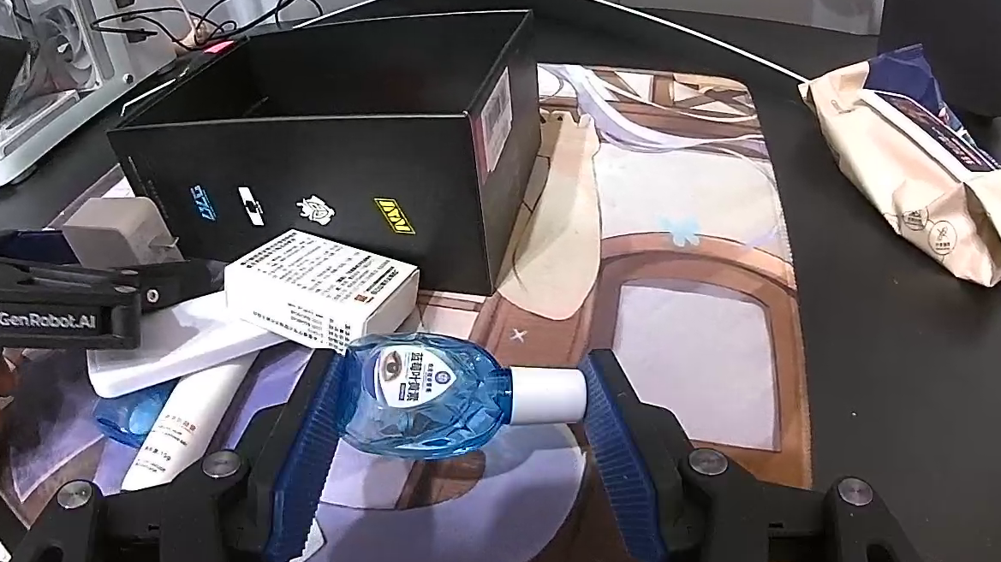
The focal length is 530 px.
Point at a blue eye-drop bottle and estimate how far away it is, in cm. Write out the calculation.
Position in the image: (418, 395)
Endpoints: (457, 455), (468, 342)
Apparent span = √((468 − 457)² + (455 − 342)²) = 114 px
Real span ≈ 2.5 cm
Distance = focal length × real span / apparent span = 530 × 2.5 / 114 = 11.6 cm
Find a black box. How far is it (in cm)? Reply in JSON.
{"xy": [360, 133], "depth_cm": 16.1}
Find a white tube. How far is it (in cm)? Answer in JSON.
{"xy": [193, 411], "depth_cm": 14.5}
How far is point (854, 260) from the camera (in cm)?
17.8
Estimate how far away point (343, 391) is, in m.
0.110
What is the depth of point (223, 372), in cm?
16.1
